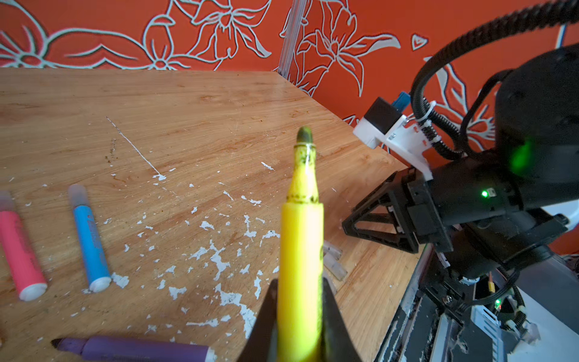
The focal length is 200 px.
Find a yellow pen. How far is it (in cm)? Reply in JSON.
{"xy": [302, 209], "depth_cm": 6.2}
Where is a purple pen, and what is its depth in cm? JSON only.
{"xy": [97, 348], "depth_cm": 16.3}
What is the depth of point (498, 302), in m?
0.330
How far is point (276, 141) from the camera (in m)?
0.468
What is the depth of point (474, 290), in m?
0.329
